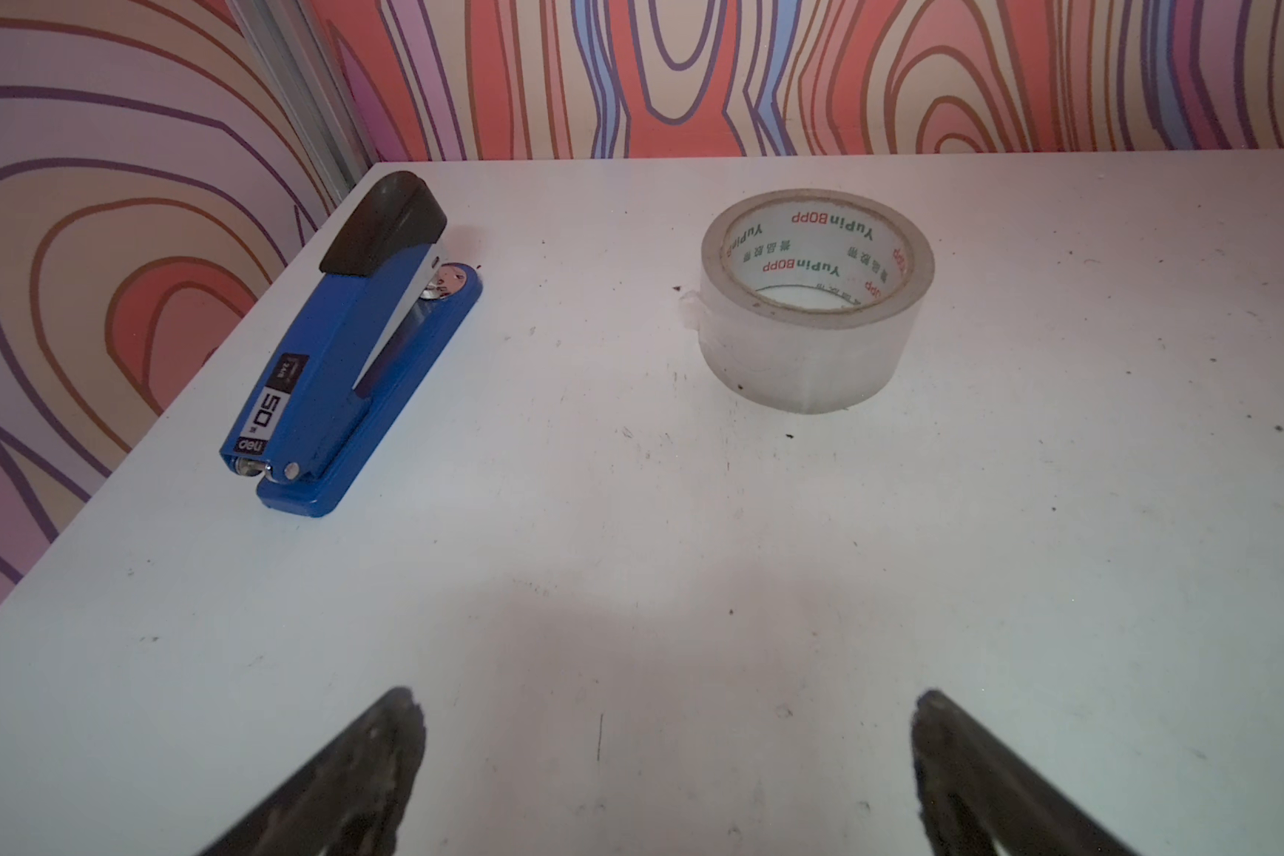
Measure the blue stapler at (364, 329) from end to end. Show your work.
True span ~ 14.4 cm
Edge pixels: (257, 491), (443, 212)
Apparent span = sqrt((443 - 257)**2 + (491 - 212)**2) = 335 px
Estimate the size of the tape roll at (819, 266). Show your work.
True span ~ 10.4 cm
Edge pixels: (768, 406), (839, 192)
Apparent span = sqrt((839 - 768)**2 + (406 - 192)**2) = 225 px
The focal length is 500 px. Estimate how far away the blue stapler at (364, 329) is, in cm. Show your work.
Distance from the camera = focal length * true span / apparent span = 500 * 14.4 / 335 = 21.5 cm
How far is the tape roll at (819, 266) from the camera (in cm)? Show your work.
Distance from the camera = focal length * true span / apparent span = 500 * 10.4 / 225 = 23.1 cm
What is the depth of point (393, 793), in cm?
8.8
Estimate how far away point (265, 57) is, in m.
0.342
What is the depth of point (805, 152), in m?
0.389
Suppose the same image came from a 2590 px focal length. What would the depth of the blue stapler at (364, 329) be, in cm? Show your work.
Distance from the camera = focal length * true span / apparent span = 2590 * 14.4 / 335 = 111.3 cm
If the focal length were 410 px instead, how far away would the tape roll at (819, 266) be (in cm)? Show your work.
Distance from the camera = focal length * true span / apparent span = 410 * 10.4 / 225 = 19.0 cm
